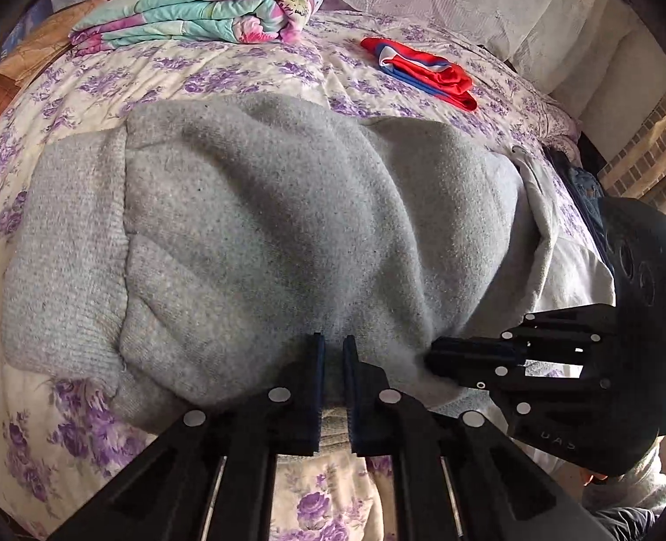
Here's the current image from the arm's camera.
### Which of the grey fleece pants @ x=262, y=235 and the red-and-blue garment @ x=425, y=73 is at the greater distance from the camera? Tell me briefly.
That would be the red-and-blue garment.

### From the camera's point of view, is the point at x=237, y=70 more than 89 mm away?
Yes

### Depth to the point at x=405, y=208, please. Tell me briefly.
The depth is 163 mm.

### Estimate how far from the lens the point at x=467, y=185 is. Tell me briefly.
Estimated at 163 mm.

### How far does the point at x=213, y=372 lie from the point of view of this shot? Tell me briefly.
Its depth is about 80 mm.

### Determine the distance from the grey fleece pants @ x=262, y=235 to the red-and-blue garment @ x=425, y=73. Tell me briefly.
Somewhere around 476 mm.

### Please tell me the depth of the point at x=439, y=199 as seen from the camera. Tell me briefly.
161 mm from the camera.

